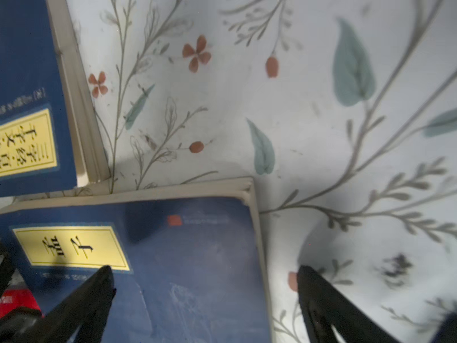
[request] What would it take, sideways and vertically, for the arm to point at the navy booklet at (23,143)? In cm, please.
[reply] 11.2 centimetres to the left, then 4.6 centimetres up
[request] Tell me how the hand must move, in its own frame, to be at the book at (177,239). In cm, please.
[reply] 1.4 centimetres to the left, then 1.3 centimetres up, then 1.0 centimetres forward
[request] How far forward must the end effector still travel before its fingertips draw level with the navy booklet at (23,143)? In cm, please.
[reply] 5.2 centimetres
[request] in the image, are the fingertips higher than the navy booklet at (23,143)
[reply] no
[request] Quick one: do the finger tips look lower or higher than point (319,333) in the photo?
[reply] higher
